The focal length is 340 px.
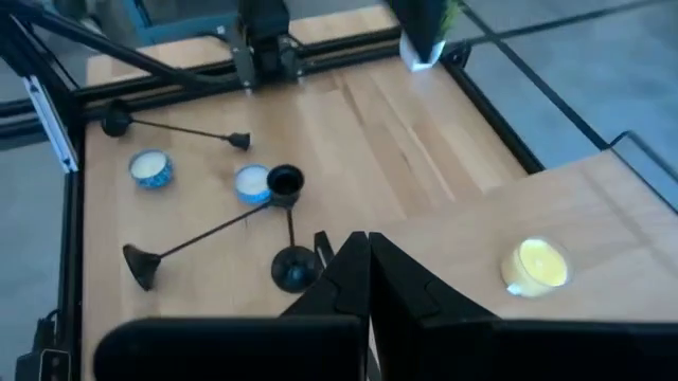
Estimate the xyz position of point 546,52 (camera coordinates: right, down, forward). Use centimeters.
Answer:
(131.8, -85.7, 215.4)

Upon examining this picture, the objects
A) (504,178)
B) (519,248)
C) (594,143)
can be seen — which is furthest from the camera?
(594,143)

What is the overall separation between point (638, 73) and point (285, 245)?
8.501ft

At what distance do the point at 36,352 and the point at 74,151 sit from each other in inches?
13.01

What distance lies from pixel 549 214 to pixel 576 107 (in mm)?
1918

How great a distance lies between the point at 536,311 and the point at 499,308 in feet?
0.12

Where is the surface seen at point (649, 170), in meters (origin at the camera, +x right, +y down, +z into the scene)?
(0.373, -0.020, 0.406)

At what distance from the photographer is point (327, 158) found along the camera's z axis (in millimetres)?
601

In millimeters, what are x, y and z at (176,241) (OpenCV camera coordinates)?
(-238, 80, 506)

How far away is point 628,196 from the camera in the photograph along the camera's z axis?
40.6cm

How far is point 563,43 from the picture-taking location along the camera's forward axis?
2.21 metres

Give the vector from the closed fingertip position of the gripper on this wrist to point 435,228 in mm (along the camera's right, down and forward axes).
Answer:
(97, 25, 265)

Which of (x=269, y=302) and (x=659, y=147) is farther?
(x=659, y=147)

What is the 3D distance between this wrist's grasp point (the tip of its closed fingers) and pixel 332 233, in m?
0.42

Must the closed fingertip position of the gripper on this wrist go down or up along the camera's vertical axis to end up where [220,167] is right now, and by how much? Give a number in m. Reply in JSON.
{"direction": "up", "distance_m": 0.053}

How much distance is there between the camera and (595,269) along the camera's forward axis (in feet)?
1.17

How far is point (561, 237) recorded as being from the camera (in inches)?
14.74

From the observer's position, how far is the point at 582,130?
1800 mm

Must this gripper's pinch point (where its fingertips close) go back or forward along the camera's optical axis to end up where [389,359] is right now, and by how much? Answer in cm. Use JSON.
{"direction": "back", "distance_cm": 3.2}

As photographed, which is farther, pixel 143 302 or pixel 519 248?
pixel 143 302

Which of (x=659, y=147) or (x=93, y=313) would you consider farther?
(x=659, y=147)

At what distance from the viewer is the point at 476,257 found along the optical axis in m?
0.36

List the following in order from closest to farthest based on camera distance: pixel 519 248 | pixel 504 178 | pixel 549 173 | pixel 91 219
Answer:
pixel 519 248
pixel 549 173
pixel 91 219
pixel 504 178

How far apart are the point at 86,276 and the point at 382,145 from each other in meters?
0.50

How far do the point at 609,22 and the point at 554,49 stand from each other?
597 millimetres

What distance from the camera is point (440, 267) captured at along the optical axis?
1.151ft

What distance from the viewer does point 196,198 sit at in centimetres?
54.7
